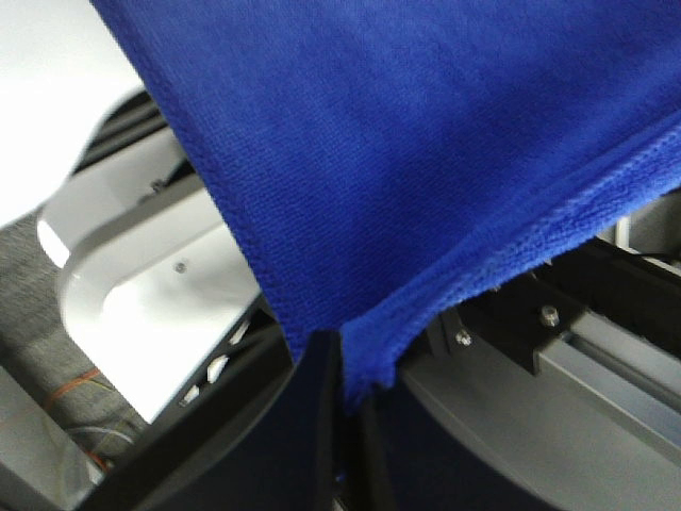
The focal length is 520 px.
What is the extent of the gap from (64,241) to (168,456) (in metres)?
0.392

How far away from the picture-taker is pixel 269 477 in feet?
0.214

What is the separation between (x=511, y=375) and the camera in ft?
1.122

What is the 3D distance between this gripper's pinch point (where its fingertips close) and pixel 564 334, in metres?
0.213

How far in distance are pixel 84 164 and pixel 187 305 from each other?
0.246m

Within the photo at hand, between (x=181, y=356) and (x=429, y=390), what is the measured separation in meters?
0.243

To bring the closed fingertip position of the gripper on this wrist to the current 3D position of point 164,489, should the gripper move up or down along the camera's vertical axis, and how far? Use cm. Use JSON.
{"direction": "down", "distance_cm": 10.6}

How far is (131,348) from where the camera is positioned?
476mm

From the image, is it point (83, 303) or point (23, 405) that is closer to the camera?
point (83, 303)

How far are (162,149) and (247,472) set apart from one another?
2.018 ft

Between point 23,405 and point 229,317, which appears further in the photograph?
point 23,405

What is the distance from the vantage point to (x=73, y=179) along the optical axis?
59.2cm

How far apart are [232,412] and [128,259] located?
193mm

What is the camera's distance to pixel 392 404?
0.086m

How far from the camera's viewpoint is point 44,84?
0.194 metres

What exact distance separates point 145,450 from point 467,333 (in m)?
0.204

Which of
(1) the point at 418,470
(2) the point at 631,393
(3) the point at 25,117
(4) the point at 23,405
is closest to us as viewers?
(1) the point at 418,470

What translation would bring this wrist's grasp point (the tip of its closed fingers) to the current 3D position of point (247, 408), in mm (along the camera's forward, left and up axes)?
(201, 55, -76)

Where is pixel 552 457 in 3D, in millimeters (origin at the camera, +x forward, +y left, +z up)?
(342, -138, -145)

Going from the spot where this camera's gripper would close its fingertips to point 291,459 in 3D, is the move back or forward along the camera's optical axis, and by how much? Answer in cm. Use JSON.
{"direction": "back", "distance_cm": 5.1}

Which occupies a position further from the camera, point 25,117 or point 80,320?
point 80,320

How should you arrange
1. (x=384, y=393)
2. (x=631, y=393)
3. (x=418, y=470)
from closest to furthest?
(x=418, y=470) → (x=384, y=393) → (x=631, y=393)

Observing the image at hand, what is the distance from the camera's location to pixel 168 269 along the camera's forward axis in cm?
46.1

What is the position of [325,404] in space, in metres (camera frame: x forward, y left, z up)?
(0.086, 0.002, -0.028)

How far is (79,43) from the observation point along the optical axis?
195mm

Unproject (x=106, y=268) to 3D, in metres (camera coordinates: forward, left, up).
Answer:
(0.444, 0.195, -0.031)

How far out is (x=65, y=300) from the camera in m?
0.443
